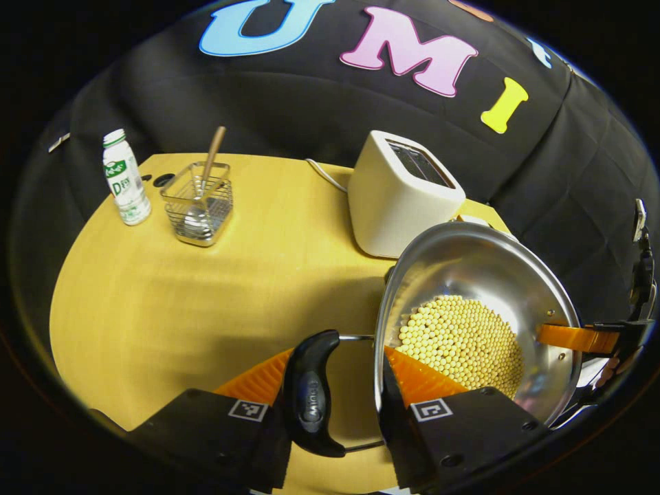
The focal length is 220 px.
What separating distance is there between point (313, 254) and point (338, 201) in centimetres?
17.4

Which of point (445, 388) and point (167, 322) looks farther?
point (167, 322)

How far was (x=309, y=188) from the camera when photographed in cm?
48.2

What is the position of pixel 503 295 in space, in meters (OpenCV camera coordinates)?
(0.211, 0.066, 0.204)

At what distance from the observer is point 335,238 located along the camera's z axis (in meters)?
0.399

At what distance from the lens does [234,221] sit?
36.8cm

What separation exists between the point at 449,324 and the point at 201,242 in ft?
1.147

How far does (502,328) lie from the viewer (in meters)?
0.188

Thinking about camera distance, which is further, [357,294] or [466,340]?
[357,294]

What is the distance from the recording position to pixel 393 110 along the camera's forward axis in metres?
0.516

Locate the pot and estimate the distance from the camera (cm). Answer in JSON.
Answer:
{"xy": [478, 309], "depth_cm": 20.2}

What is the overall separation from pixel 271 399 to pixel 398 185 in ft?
0.910

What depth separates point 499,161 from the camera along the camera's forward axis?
660mm

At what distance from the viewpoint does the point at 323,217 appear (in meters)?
0.428

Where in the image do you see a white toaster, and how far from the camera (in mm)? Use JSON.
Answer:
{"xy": [398, 192], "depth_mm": 272}

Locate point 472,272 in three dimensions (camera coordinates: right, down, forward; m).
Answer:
(0.158, 0.031, 0.210)

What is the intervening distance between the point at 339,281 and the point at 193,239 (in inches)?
9.45

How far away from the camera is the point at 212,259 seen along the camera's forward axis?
1.001 feet

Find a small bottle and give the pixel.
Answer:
[124,177]

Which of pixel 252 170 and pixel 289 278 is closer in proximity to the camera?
pixel 289 278

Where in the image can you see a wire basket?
[196,203]
